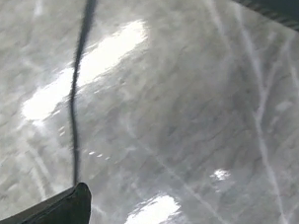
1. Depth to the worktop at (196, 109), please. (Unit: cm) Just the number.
22.1
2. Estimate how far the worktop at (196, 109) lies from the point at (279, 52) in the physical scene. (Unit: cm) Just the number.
5.8
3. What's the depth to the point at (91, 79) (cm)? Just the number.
22.2
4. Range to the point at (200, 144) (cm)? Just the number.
22.3
